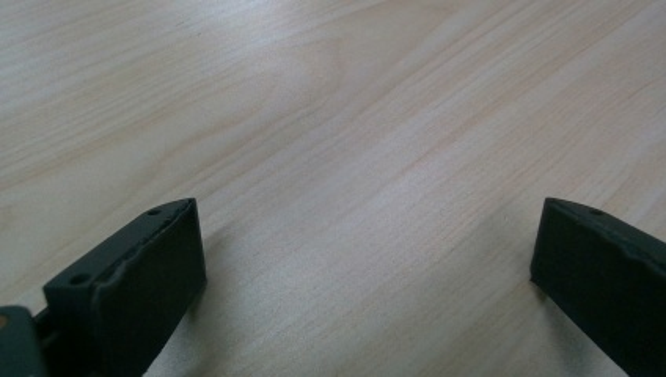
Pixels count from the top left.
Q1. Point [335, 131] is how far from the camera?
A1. approximately 12.4 cm

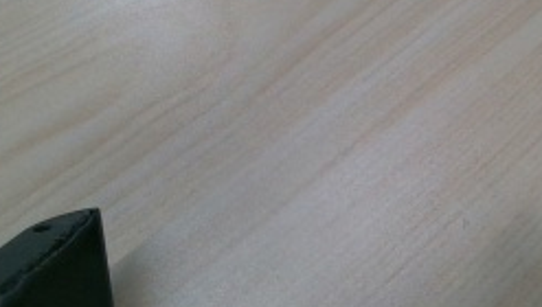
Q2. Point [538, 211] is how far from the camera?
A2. approximately 10.9 cm

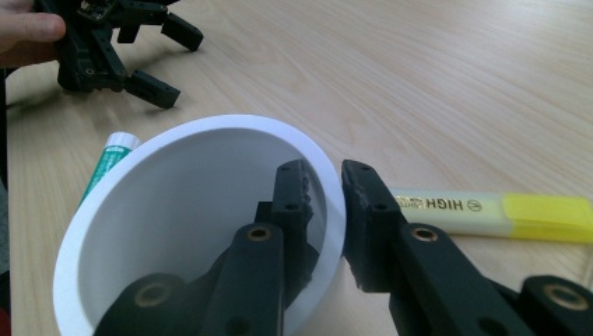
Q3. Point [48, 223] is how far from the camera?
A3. approximately 21.8 cm

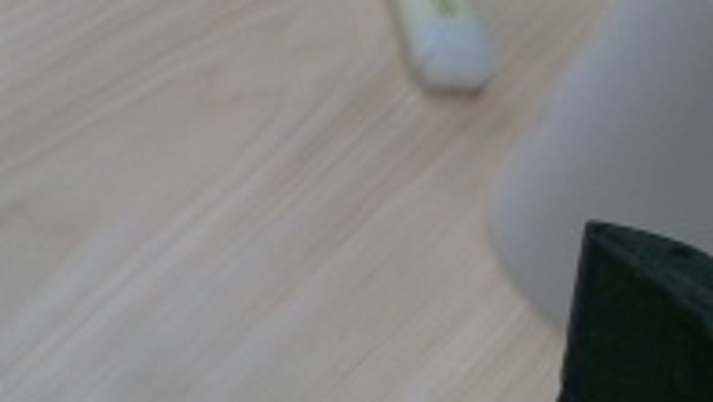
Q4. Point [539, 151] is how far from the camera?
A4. approximately 22.6 cm

